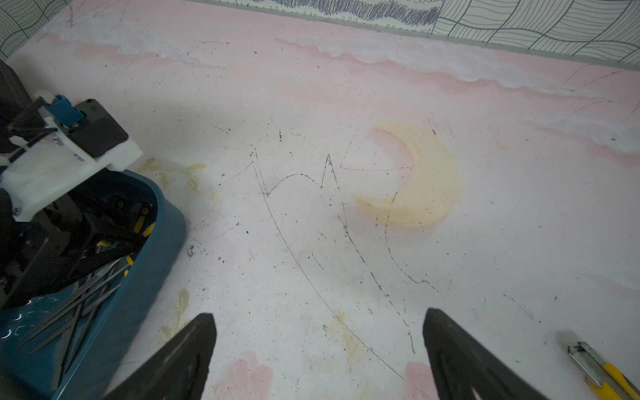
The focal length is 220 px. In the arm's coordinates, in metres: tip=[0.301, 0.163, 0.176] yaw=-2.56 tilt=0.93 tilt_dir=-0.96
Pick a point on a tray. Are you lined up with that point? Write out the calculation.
Tray: pixel (153, 276)
Spot straight below the gripper: (322, 319)
Gap right in the image ≈ -0.178 m
Gap up in the image ≈ 0.035 m
Image right, in the arm's axes = (cos(yaw), sin(yaw)) = (cos(-2.56), sin(-2.56)) = (-0.836, -0.549)
Image up, in the arm's axes = (-sin(yaw), cos(yaw)) = (0.549, -0.836)
Move = gap right × image right + gap up × image up = -0.178 × (-0.836, -0.549) + 0.035 × (0.549, -0.836) = (0.168, 0.068) m
New position = tip + move = (0.301, 0.163) + (0.168, 0.068) = (0.469, 0.231) m
Length of the move = √(0.168² + 0.068²) = 0.181 m
Lined up (within 0.02 m)? 0.181 ≥ 0.02, so no
